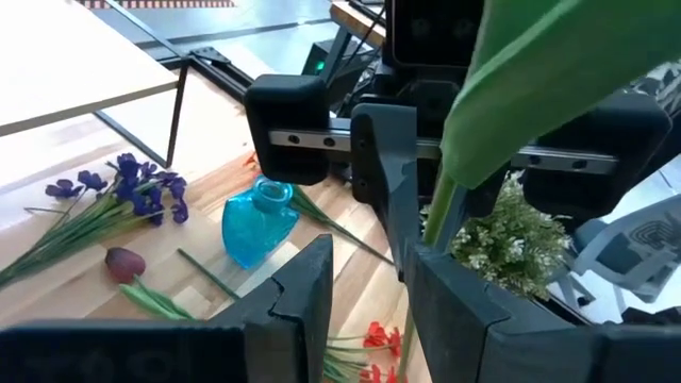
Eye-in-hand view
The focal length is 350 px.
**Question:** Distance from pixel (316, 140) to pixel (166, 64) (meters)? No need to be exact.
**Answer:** 0.34 m

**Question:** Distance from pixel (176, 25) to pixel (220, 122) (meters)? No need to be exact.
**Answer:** 2.17 m

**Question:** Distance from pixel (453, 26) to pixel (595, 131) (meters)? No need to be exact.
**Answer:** 0.08 m

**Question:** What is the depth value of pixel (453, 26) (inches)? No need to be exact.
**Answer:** 6 in

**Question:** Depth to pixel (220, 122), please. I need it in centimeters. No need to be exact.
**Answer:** 64 cm

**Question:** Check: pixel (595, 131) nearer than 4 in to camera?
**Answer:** no

